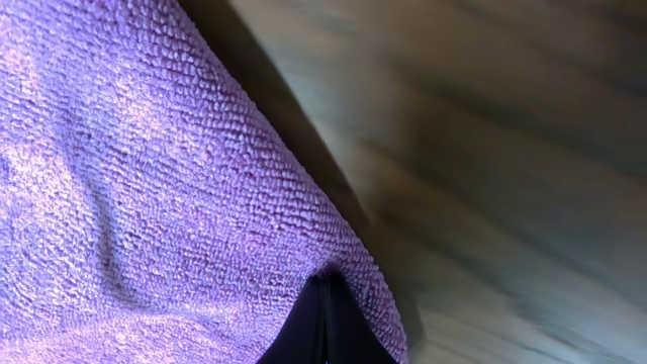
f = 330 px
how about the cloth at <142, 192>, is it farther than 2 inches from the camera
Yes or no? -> Yes.
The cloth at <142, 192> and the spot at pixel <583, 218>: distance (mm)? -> The estimated distance from the spot at pixel <583, 218> to the cloth at <142, 192> is 113 millimetres.
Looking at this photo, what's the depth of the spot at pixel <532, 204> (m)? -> The distance from the camera to the spot at pixel <532, 204> is 0.080 metres.
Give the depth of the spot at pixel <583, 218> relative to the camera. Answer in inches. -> Along the camera's viewing axis, the spot at pixel <583, 218> is 3.1 inches out.
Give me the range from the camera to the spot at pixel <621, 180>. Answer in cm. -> Along the camera's viewing axis, the spot at pixel <621, 180> is 7.5 centimetres out.
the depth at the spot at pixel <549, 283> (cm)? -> The distance between the lens and the spot at pixel <549, 283> is 8.7 centimetres.
